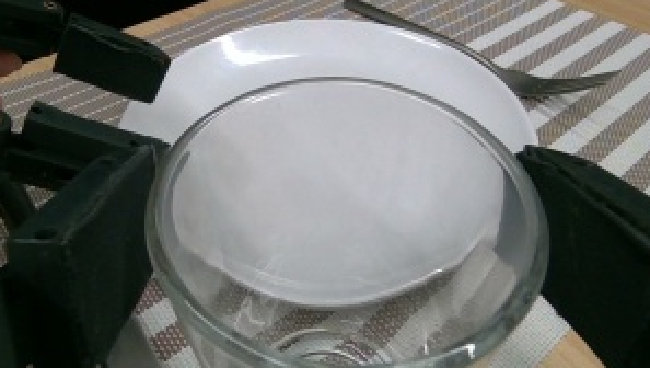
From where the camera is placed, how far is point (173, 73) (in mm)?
265

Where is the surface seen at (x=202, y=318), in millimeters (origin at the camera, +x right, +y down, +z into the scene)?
(-16, 18, 63)

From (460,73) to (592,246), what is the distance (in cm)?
20.2

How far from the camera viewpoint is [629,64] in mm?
307

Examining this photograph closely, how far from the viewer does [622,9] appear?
35.9 cm

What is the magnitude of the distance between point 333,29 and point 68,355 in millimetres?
269

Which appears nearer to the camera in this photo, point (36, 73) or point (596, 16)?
point (36, 73)

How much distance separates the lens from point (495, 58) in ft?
1.020

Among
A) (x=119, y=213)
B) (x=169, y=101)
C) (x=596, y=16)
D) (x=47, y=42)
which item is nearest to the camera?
(x=119, y=213)

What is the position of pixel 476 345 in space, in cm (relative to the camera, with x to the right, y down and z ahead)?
(1.9, 2.1, 6.4)

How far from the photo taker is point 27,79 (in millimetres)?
286

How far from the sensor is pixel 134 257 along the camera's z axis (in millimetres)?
82

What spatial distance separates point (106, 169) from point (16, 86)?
0.262m

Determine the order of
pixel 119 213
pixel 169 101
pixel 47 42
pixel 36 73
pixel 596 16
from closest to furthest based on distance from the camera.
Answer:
pixel 119 213, pixel 47 42, pixel 169 101, pixel 36 73, pixel 596 16

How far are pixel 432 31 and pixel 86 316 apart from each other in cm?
29.9

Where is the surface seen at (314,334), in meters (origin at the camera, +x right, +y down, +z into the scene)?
(-0.004, 0.051, 0.166)

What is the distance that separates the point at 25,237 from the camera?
60mm

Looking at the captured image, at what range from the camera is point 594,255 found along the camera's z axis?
0.082 m

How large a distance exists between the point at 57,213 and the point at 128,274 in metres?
0.019

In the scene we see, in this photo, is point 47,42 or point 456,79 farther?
point 456,79

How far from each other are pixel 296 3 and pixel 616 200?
32.2 cm

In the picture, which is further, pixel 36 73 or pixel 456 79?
pixel 36 73

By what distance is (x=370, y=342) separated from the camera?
16.3 centimetres
